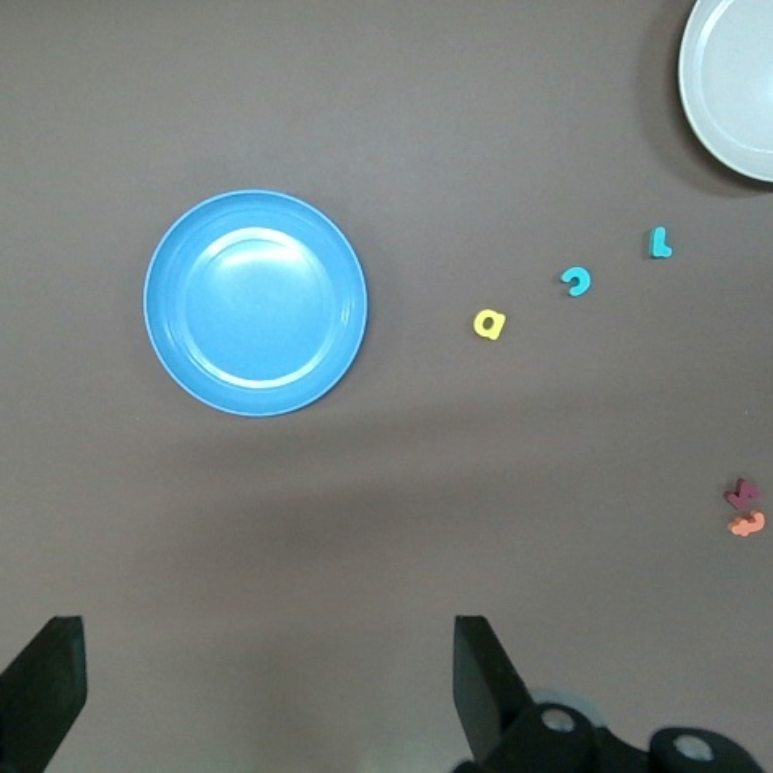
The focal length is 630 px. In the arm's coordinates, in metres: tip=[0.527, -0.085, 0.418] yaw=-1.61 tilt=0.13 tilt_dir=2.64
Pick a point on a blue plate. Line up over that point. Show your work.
Blue plate: at (255, 303)
Going straight down, the gripper lands at: (325, 369)
Gap right in the image ≈ -0.062 m
Gap up in the image ≈ 0.060 m
Image right, in the arm's axes = (cos(yaw), sin(yaw)) = (cos(-1.61), sin(-1.61)) = (-0.039, -0.999)
Image up, in the arm's axes = (-sin(yaw), cos(yaw)) = (0.999, -0.039)
Move = gap right × image right + gap up × image up = -0.062 × (-0.039, -0.999) + 0.060 × (0.999, -0.039) = (0.062, 0.060) m
Target = tip + move = (0.527, -0.085) + (0.062, 0.060) = (0.589, -0.025) m
Distance to move = √(0.062² + 0.060²) = 0.086 m
Already lined up (within 0.02 m)? 0.086 ≥ 0.02, so no
